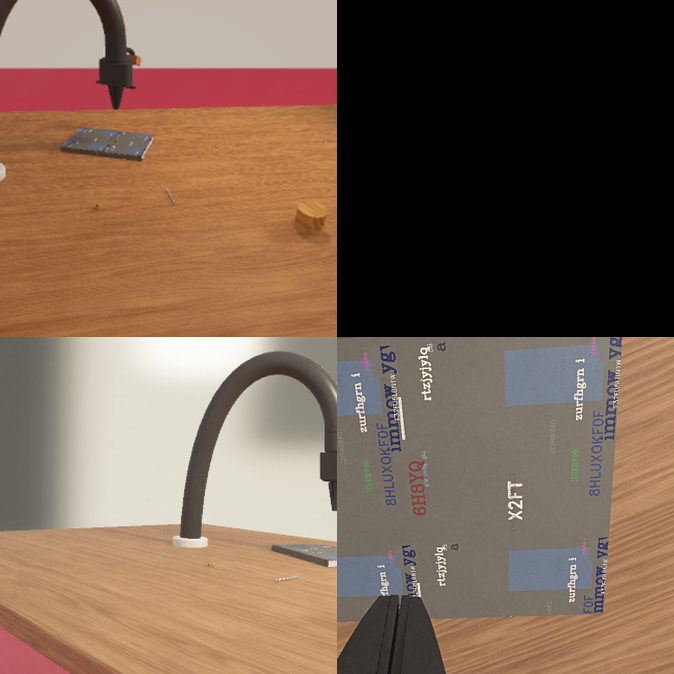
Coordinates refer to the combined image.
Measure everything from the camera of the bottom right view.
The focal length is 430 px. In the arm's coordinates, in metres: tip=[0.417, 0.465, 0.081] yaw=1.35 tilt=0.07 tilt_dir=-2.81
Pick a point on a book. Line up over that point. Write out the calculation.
Book: at (396, 471)
Where the gripper would land: (424, 487)
Error right in the picture ≈ -0.015 m
Error up in the picture ≈ 0.007 m
Picture right, in the arm's axes = (cos(yaw), sin(yaw)) = (cos(1.35), sin(1.35)) = (0.219, 0.976)
Picture up, in the arm's axes = (-sin(yaw), cos(yaw)) = (-0.976, 0.219)
Move = error right × picture right + error up × picture up = -0.015 × (0.219, 0.976) + 0.007 × (-0.976, 0.219) = (-0.010, -0.013) m
New position = tip + move = (0.417, 0.465) + (-0.010, -0.013) = (0.407, 0.452) m
Distance to move = √((-0.010)² + (-0.013)²) = 0.016 m
Lined up already (within 0.02 m)? 0.016 < 0.02, so yes
